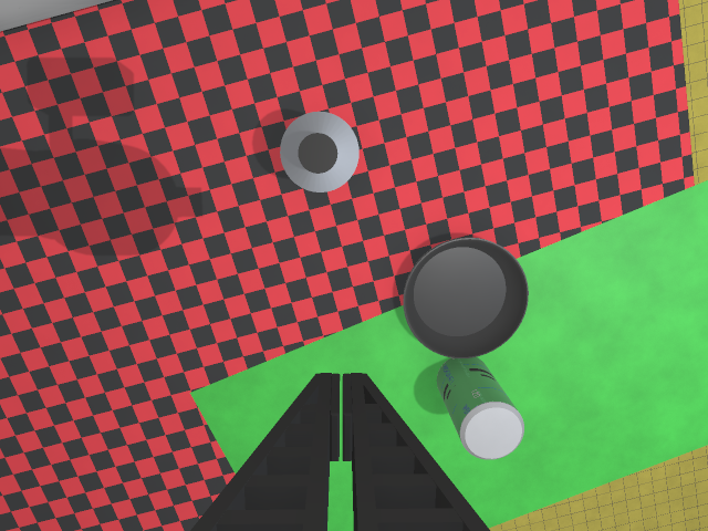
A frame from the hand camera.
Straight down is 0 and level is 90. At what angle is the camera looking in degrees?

14 degrees

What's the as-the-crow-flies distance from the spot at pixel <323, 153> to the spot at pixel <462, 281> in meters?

0.275 m

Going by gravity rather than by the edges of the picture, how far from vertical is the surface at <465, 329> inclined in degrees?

89 degrees

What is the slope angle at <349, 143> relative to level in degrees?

58 degrees

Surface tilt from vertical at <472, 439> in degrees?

89 degrees

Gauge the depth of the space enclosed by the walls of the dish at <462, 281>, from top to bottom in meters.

0.028 m

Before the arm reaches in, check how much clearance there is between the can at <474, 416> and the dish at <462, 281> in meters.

0.008 m

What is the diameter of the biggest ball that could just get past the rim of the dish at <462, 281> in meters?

0.140 m

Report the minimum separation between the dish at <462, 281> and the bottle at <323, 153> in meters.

0.123 m

